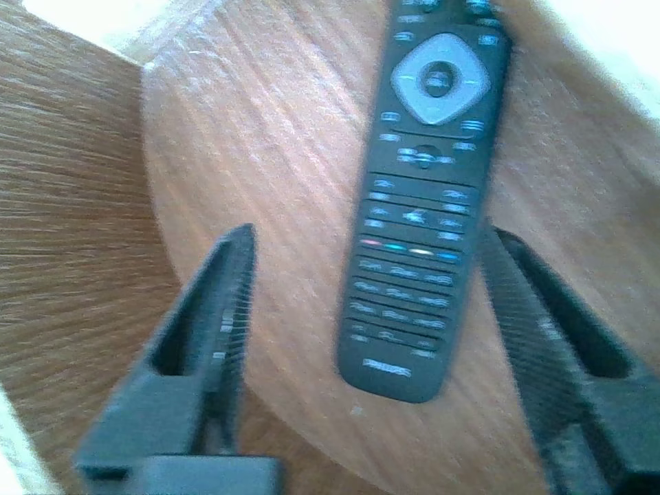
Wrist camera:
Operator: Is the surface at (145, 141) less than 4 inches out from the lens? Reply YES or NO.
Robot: NO
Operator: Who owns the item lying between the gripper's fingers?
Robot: Can't tell from the photo.
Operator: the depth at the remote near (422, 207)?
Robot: 7.0 inches
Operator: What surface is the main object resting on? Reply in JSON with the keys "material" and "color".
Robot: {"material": "wood or wood-look", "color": "brown"}
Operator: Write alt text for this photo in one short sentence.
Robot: A dark Philips remote control lies on a brown wooden surface between two gripper fingers.
